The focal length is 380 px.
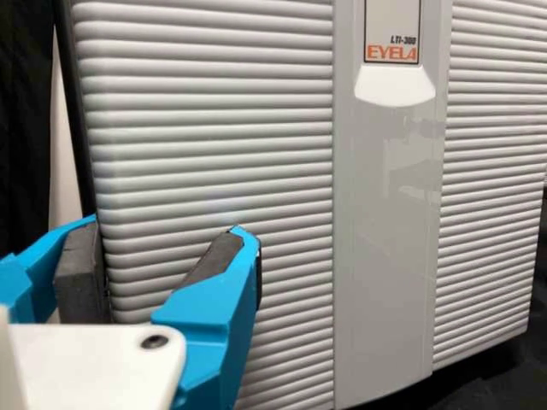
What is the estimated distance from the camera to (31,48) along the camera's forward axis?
0.760 metres

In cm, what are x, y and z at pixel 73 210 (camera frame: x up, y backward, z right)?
(-2.0, -87.1, -44.6)

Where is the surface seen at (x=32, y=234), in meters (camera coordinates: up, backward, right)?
(-0.069, -0.819, -0.504)

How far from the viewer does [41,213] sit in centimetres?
82.4

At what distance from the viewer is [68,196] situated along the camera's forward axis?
2.823 feet

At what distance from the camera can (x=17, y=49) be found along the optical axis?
0.743 m

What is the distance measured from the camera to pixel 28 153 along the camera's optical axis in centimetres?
78.8

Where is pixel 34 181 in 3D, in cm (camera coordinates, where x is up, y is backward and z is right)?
(4.2, -80.4, -49.1)

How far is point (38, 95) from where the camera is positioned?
78.1 cm

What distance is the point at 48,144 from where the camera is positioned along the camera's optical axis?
2.654ft

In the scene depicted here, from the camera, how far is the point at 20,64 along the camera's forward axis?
2.463ft

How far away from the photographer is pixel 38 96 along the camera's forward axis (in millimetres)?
781
